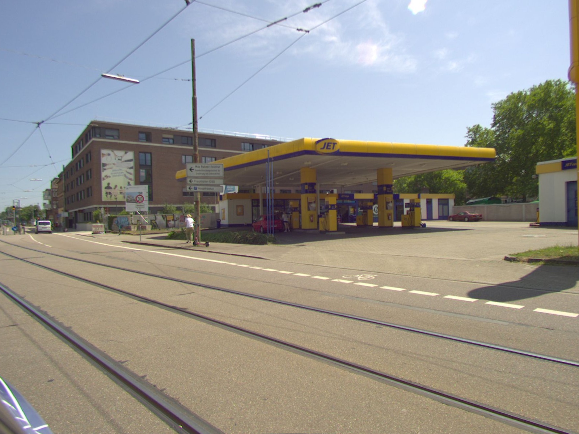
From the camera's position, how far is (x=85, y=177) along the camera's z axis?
2546 inches

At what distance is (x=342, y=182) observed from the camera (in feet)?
135

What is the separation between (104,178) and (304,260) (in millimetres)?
57259

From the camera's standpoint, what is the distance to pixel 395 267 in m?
10.0

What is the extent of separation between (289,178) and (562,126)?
36350mm

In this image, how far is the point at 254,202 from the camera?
129ft

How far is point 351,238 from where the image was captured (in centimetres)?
1979

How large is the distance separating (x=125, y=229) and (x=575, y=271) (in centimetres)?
4386

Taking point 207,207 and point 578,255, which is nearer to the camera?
point 578,255

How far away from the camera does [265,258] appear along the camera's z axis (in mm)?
13577

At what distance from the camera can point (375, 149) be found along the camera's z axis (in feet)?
70.0

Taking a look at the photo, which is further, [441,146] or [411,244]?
[441,146]

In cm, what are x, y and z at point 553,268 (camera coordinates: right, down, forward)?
(640, 121, 861)

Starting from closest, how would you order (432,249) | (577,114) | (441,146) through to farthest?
(577,114) → (432,249) → (441,146)

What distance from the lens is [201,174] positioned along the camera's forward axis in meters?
19.9

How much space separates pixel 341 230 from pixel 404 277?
57.1ft

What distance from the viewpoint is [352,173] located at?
102ft

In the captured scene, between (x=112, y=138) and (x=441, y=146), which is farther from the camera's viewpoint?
(x=112, y=138)

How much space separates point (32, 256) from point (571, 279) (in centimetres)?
1913

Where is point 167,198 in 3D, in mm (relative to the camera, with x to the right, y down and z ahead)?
(-21868, -3320, 65181)

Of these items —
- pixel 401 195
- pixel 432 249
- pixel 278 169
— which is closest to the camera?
pixel 432 249

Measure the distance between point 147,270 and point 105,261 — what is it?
158 inches

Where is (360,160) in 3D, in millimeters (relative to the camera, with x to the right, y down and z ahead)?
(4779, -3716, 24236)
